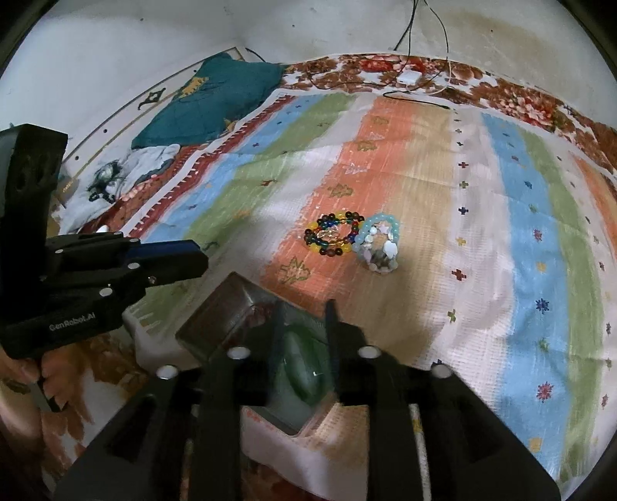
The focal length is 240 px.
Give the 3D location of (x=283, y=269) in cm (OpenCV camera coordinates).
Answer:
(-3.0, 2.1, 29.1)

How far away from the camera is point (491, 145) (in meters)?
0.359

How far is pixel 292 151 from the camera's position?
443mm

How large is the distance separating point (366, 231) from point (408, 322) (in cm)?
12.9

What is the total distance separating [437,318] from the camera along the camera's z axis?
0.686 ft

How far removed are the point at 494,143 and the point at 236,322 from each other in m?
0.602

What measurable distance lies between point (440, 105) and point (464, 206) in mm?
425

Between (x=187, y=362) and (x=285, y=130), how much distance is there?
0.540m

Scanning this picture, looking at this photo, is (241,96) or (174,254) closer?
(174,254)

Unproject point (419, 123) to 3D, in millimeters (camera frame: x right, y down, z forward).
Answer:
(261, -303, 449)

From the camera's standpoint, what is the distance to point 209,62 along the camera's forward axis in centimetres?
75.4

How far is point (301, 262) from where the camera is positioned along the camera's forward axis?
0.959ft

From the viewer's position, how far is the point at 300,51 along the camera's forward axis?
0.837 meters

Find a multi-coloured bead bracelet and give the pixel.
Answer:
[309, 236]

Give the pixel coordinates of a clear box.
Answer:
(228, 308)

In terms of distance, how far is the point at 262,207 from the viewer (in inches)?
14.56

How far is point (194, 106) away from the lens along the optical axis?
620 mm

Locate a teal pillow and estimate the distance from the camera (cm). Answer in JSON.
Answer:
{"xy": [208, 104], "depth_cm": 61.5}

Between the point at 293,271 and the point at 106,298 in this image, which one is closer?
the point at 106,298

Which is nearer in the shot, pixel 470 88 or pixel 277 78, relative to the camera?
pixel 470 88

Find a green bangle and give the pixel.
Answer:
(305,370)
